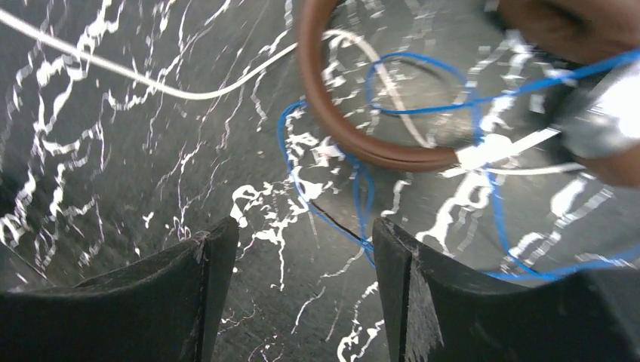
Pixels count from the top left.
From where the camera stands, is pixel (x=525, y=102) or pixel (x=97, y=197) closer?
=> pixel (x=525, y=102)
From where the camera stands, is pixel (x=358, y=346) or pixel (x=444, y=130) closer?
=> pixel (x=444, y=130)
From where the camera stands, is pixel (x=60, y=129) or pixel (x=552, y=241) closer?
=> pixel (x=552, y=241)
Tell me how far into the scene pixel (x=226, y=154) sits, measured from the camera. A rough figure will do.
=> approximately 26 cm
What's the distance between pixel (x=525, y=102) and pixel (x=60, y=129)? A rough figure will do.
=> approximately 38 cm
